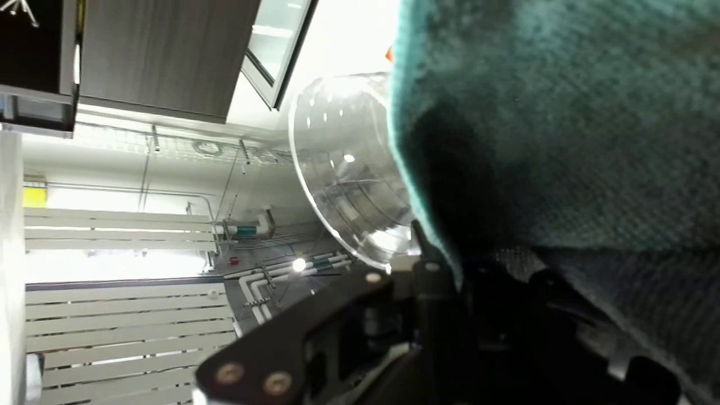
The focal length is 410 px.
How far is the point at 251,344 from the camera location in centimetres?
9.1

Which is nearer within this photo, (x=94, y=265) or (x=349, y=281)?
(x=349, y=281)

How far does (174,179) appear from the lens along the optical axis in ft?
14.63

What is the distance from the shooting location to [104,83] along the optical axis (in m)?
1.06

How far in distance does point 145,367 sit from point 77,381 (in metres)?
0.41

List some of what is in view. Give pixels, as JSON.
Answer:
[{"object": "cloth", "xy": [562, 124]}]

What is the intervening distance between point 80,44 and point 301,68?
11.445ft

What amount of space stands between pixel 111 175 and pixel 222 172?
3.549 feet

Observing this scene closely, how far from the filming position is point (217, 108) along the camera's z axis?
1.25 meters

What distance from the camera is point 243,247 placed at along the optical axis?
465.7cm

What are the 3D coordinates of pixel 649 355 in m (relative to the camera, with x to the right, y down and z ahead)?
(0.069, 0.036, 0.098)

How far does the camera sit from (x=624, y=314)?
0.10m

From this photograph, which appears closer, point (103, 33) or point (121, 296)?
point (103, 33)

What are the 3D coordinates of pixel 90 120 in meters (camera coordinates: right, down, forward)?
(-2.638, -0.803, 4.037)

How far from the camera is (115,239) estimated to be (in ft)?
13.04

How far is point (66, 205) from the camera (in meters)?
4.14

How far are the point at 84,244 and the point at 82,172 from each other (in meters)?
0.80

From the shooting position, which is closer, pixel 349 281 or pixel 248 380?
pixel 248 380
